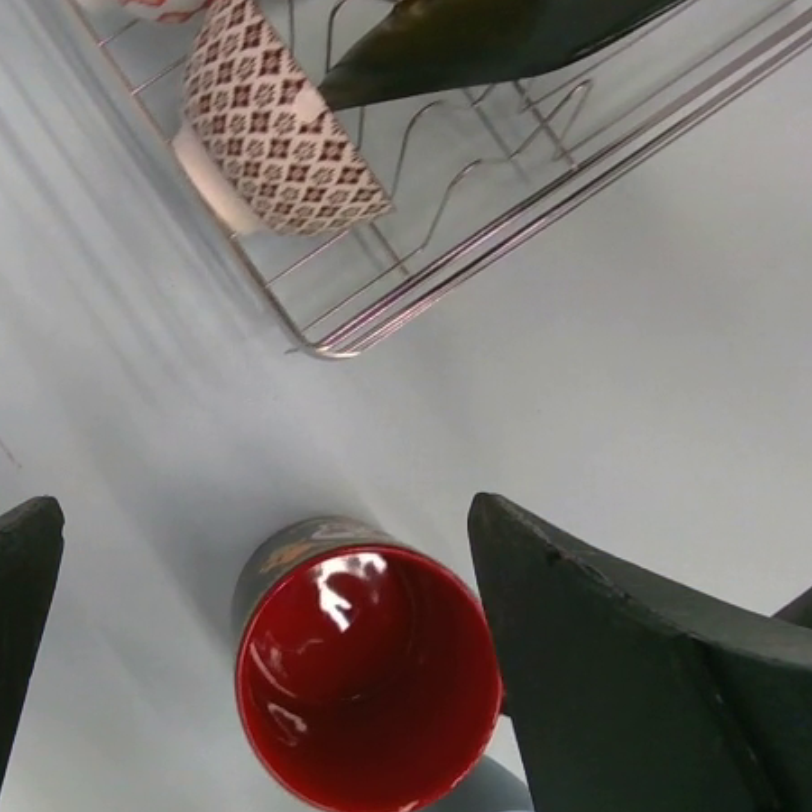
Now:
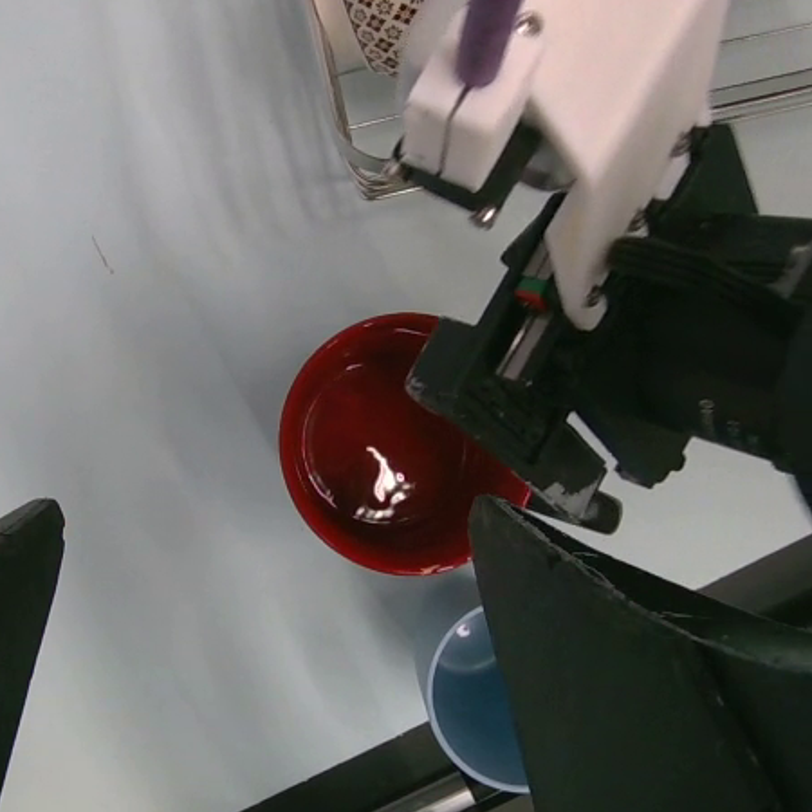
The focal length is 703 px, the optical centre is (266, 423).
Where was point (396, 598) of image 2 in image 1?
hidden
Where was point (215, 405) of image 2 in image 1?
[152, 594]
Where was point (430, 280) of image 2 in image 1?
[361, 430]
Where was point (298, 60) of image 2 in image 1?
[192, 212]
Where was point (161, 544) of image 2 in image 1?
[114, 754]
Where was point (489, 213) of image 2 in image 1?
moved
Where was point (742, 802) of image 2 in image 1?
on the gripper
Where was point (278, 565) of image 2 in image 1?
[243, 756]
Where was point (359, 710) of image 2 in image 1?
out of view
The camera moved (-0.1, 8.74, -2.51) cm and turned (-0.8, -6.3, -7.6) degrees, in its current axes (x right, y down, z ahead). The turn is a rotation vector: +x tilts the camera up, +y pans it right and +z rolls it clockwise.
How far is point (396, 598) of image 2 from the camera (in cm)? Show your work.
Same point in image 1: hidden, so can't triangulate
Estimated depth: about 38.1 cm
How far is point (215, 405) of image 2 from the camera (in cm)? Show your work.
Same point in image 1: (152, 594)
Lens distortion: small
With the camera's turn undone = (152, 594) rotated by (0.8, 6.3, 7.6) degrees = (210, 570)
Shift in y = 570 - 405 = 165 px
Pixels from centre = 570 - 423 = 147 px
Depth = (focal length * move down - pixels from centre * move ahead) / shift = (703 * 8.74 - 147 * (-2.51)) / 165 = (6144.22 - (-368.97)) / 165 = 6513.19 / 165 = 39.5 cm
